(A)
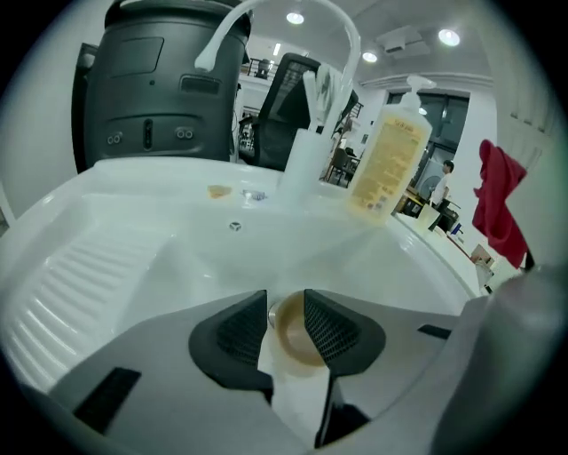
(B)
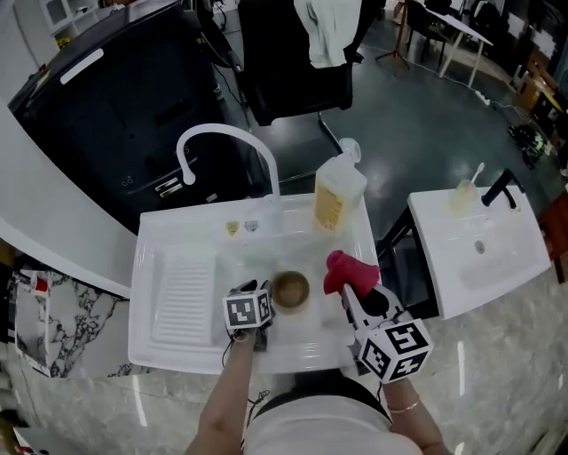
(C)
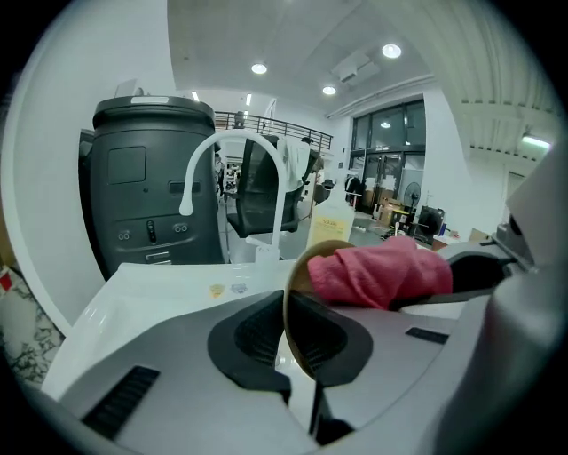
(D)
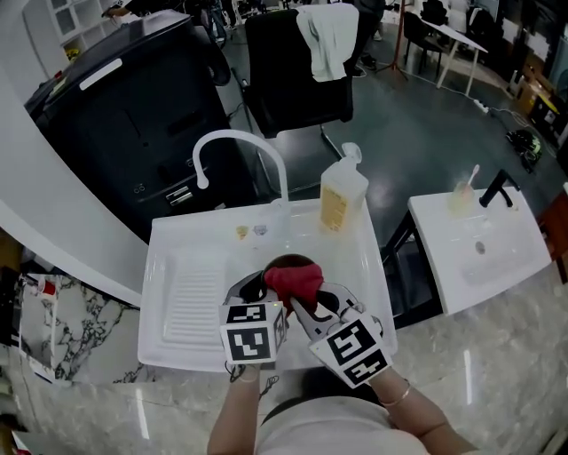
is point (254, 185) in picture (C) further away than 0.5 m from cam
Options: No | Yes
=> Yes
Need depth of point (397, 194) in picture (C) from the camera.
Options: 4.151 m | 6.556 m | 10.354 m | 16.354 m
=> 4.151 m
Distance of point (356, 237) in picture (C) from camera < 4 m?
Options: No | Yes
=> Yes
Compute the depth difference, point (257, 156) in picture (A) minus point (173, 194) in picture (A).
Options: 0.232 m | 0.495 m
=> 0.495 m
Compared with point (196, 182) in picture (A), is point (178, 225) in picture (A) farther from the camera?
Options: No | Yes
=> No
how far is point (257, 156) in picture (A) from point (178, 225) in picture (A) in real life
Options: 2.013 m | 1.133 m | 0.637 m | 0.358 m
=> 0.637 m
